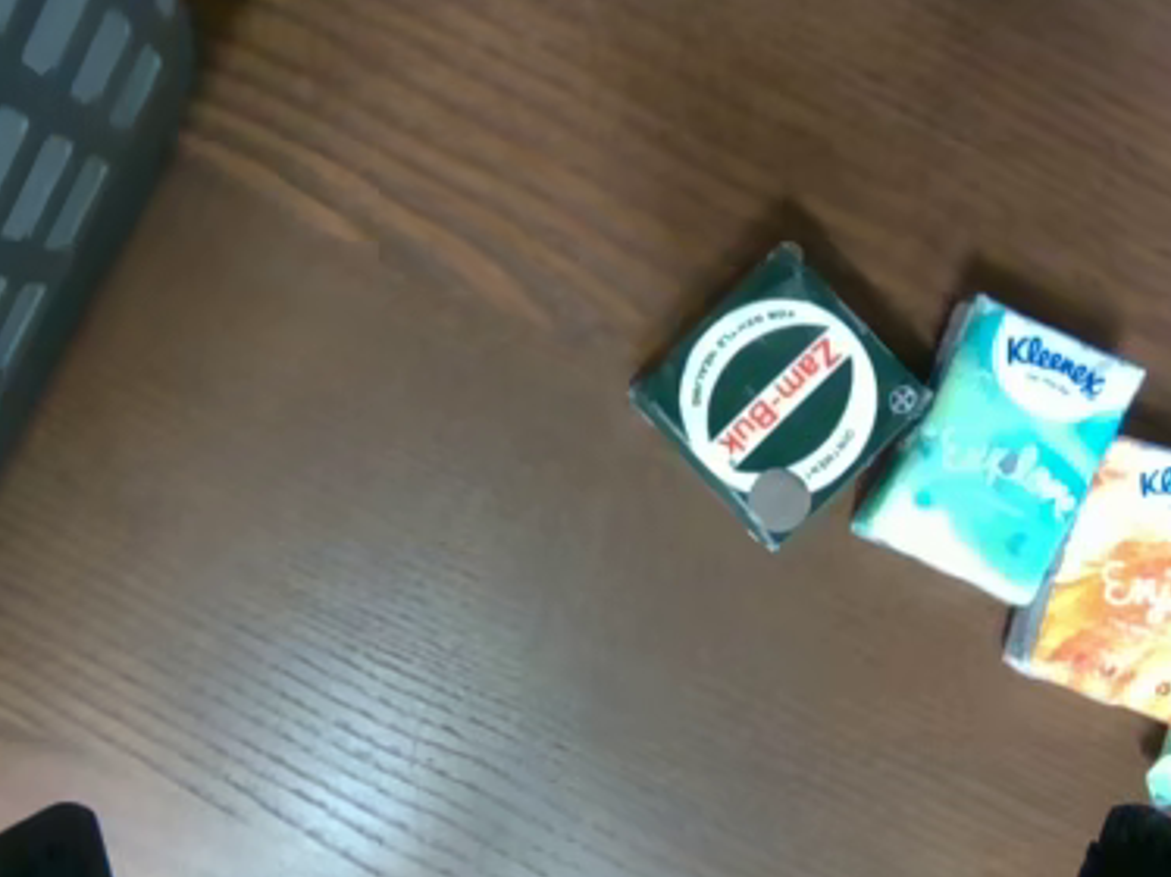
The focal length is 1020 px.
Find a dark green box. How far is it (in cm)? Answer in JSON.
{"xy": [778, 396], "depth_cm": 28.4}
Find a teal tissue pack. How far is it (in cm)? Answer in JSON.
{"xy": [978, 493], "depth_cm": 28.0}
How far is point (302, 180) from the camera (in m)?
0.308
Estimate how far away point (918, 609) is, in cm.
31.3
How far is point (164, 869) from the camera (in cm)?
32.2
